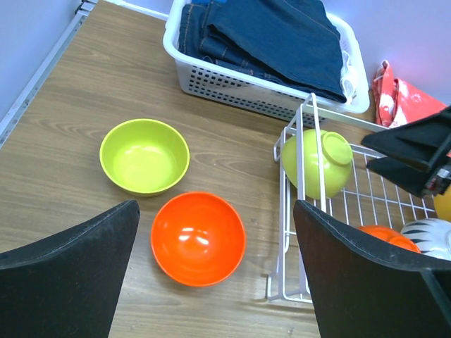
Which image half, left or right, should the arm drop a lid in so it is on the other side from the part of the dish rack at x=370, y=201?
left

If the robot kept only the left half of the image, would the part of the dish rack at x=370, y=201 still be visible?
no

